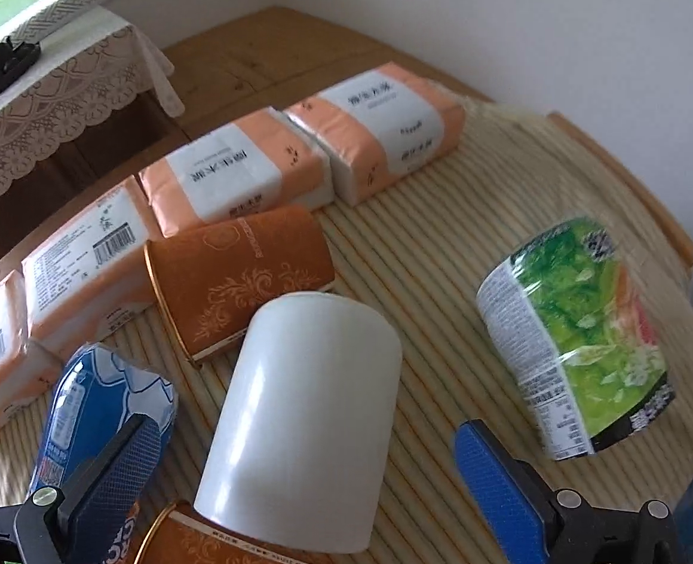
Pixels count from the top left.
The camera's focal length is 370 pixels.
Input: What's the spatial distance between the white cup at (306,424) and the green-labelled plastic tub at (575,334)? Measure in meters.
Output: approx. 0.115 meters
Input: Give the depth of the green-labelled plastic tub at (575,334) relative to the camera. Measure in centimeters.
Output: approx. 13.3 centimeters
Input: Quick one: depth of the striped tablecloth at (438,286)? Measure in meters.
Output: approx. 0.227 meters
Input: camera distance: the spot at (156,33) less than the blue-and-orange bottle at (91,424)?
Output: no
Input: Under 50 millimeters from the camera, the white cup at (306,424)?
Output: no
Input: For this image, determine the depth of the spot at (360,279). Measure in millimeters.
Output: approx. 230 millimeters
